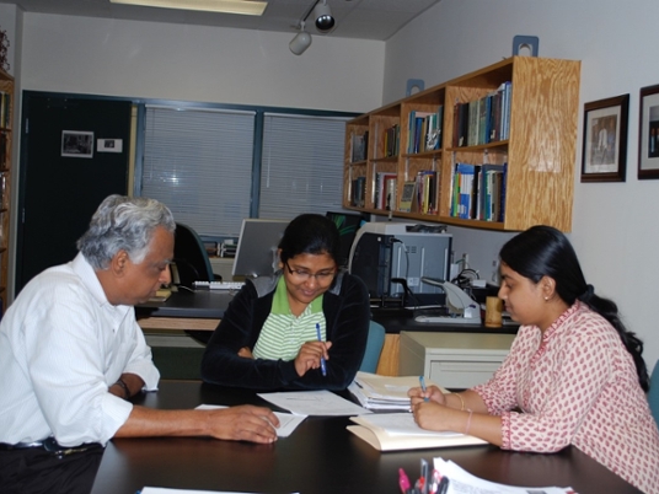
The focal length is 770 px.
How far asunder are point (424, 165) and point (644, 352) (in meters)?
2.63

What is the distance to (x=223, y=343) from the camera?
8.21 feet

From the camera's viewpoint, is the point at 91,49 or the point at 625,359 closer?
the point at 625,359

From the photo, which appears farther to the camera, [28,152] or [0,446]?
[28,152]

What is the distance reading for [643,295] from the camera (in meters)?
3.08

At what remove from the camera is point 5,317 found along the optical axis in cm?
182

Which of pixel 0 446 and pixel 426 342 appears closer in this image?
pixel 0 446

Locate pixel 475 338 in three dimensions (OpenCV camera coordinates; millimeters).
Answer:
(683, 429, 3621)

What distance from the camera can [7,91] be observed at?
666cm

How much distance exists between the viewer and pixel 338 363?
7.77ft

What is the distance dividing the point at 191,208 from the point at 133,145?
79 centimetres

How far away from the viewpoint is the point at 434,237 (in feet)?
14.4

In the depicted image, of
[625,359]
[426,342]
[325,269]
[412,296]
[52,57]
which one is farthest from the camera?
[52,57]

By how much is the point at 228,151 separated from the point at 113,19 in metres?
1.57

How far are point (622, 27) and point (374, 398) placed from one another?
2.12 metres

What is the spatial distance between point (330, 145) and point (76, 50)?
8.18 ft

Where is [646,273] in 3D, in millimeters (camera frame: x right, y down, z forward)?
(1264, 106, 3072)

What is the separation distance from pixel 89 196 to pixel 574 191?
4879 mm

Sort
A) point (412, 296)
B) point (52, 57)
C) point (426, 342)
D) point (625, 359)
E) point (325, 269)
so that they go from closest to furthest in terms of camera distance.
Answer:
point (625, 359) < point (325, 269) < point (426, 342) < point (412, 296) < point (52, 57)

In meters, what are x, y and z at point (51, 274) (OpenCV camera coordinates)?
(-0.66, 0.07, 1.85)

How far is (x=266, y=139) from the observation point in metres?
7.48

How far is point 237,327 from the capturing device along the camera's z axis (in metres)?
2.57

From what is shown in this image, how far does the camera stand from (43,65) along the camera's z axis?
23.1 feet
